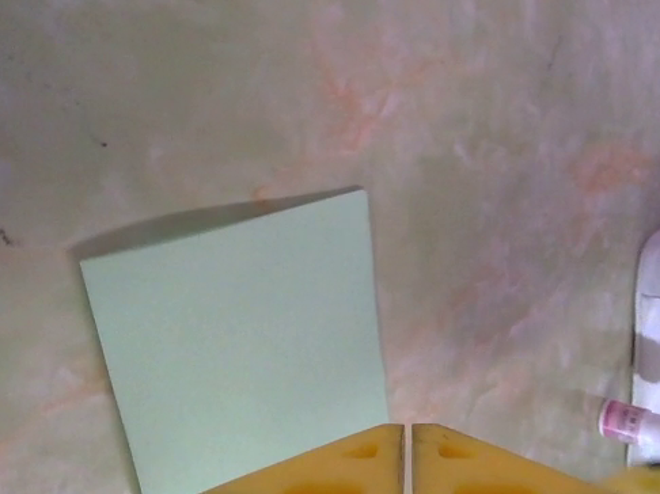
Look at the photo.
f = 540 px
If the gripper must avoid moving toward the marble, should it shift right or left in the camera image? left
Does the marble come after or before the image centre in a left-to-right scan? after
